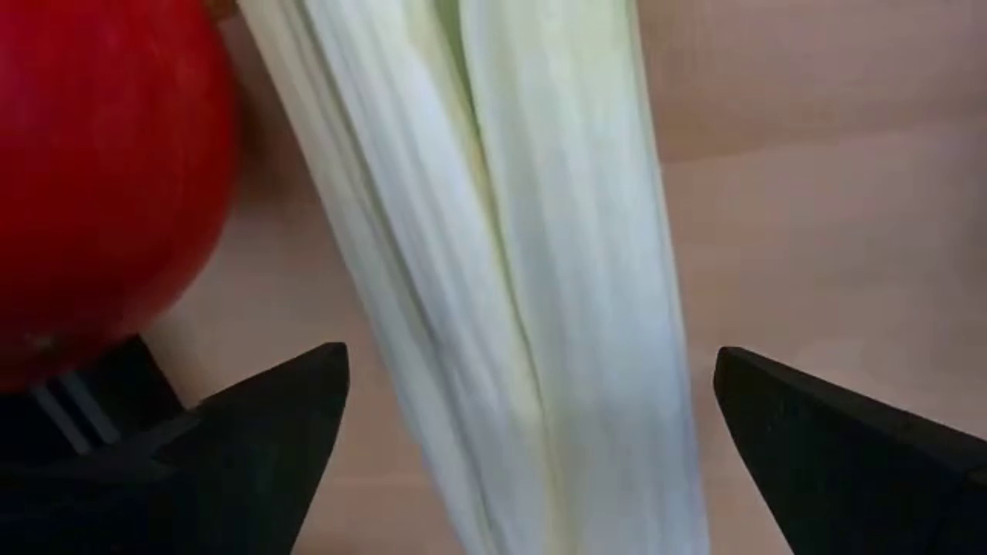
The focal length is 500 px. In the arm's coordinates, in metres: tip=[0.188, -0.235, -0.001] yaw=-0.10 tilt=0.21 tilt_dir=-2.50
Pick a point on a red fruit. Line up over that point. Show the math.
Red fruit: pixel (117, 133)
Spot straight below the gripper: (542, 368)
Error right in the picture ≈ -0.059 m
Error up in the picture ≈ 0.054 m
Picture right, in the arm's axes = (cos(yaw), sin(yaw)) = (cos(-0.10), sin(-0.10)) = (0.995, -0.100)
Picture up, in the arm's axes = (-sin(yaw), cos(yaw)) = (0.100, 0.995)
Move = error right * picture right + error up * picture up = -0.059 * (0.995, -0.100) + 0.054 * (0.100, 0.995) = (-0.053, 0.060) m
New position = tip + move = (0.188, -0.235) + (-0.053, 0.060) = (0.135, -0.175) m
Length of the move = sqrt((-0.053)^2 + 0.060^2) = 0.080 m
Lined up before the move (within 0.02 m)? 0.080 >= 0.02, so no
